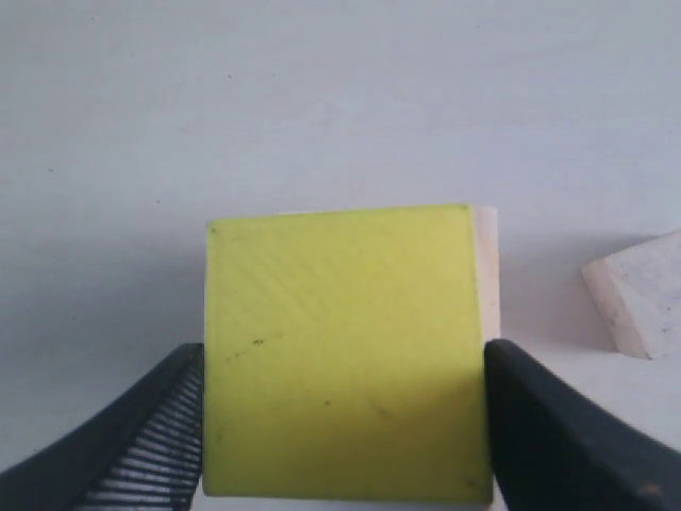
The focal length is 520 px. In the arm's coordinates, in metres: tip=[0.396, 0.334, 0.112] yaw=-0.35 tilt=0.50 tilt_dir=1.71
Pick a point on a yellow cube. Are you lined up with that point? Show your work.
Yellow cube: pixel (346, 385)
Spot straight below the gripper: (345, 381)
Gap right in the image ≈ 0.002 m
Gap up in the image ≈ 0.002 m
Image right, in the arm's axes = (cos(yaw), sin(yaw)) = (cos(-0.35), sin(-0.35)) = (0.939, -0.343)
Image up, in the arm's axes = (-sin(yaw), cos(yaw)) = (0.343, 0.939)
Move = gap right · image right + gap up · image up = 0.002 · (0.939, -0.343) + 0.002 · (0.343, 0.939) = (0.003, 0.001) m
Target = tip + move = (0.396, 0.334) + (0.003, 0.001) = (0.399, 0.335) m
Distance to move = √(0.003² + 0.001²) = 0.003 m
Lined up (within 0.02 m)? 0.003 < 0.02, so yes
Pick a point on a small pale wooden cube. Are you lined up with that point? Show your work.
Small pale wooden cube: pixel (634, 282)
Spot straight below the gripper: (345, 381)
Gap right in the image ≈ 0.087 m
Gap up in the image ≈ 0.023 m
Image right, in the arm's axes = (cos(yaw), sin(yaw)) = (cos(-0.35), sin(-0.35)) = (0.939, -0.343)
Image up, in the arm's axes = (-sin(yaw), cos(yaw)) = (0.343, 0.939)
Move = gap right · image right + gap up · image up = 0.087 · (0.939, -0.343) + 0.023 · (0.343, 0.939) = (0.090, -0.008) m
Target = tip + move = (0.396, 0.334) + (0.090, -0.008) = (0.486, 0.326) m
Distance to move = √(0.090² + (-0.008)²) = 0.090 m
Lined up (within 0.02 m)? 0.090 ≥ 0.02, so no
